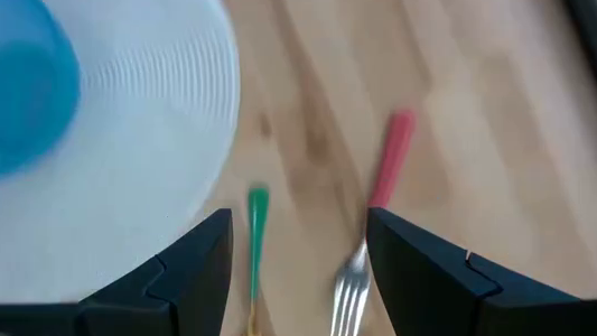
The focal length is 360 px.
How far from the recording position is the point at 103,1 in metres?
0.328

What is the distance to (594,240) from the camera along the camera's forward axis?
309mm

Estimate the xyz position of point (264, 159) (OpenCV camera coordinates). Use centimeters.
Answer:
(-2.9, -0.7, 31.5)

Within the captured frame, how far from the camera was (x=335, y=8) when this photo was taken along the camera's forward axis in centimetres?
33.2

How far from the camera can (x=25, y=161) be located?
25.9 centimetres

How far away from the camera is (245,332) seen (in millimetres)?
297

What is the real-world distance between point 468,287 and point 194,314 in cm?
5.1

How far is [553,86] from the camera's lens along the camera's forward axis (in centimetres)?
32.4

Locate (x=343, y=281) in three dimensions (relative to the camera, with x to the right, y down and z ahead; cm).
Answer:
(3.6, 9.3, 30.1)

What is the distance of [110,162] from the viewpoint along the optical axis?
31.1 centimetres

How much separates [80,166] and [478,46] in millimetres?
367

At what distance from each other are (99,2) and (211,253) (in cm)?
34.9

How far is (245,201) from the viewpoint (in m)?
0.310

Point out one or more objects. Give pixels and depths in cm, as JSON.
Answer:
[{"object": "fork", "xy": [352, 285], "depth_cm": 29.9}, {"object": "green-handled spoon", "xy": [252, 276], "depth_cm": 30.2}]

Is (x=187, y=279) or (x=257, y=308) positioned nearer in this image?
(x=187, y=279)

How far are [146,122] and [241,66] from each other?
3.87 inches

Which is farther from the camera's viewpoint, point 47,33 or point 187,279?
point 47,33
